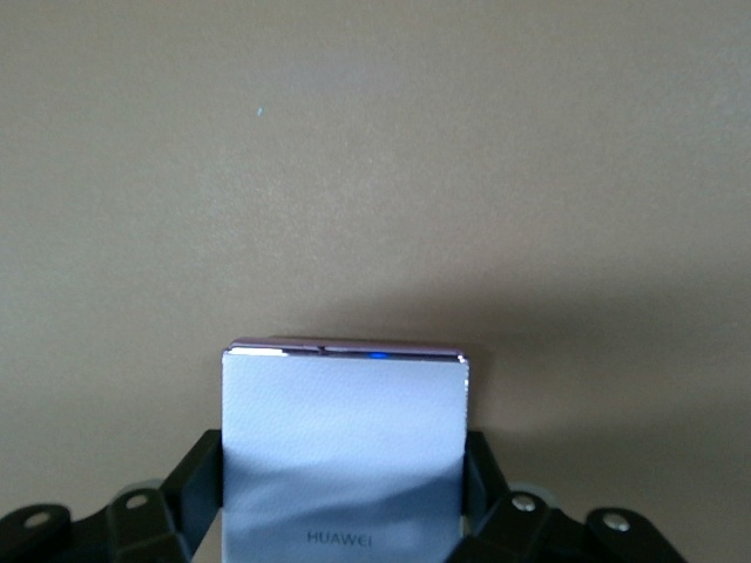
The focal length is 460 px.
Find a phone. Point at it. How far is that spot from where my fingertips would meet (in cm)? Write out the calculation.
Where the fingertips would meet: at (348, 448), depth ≈ 16.4 cm
Phone: at (345, 433), depth ≈ 13.4 cm
Forward = object depth - fingertip depth = 13.4 - 16.4 = -3.0 cm
Right of the fingertips ≈ 0.1 cm
Down from the fingertips ≈ -1.5 cm
Distance = sqrt(forward^2 + right^2 + down^2) = sqrt((-3.0)^2 + 0.1^2 + (-1.5)^2) = 3.4 cm
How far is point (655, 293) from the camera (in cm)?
14.5
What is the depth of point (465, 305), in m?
0.152
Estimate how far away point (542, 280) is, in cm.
14.9
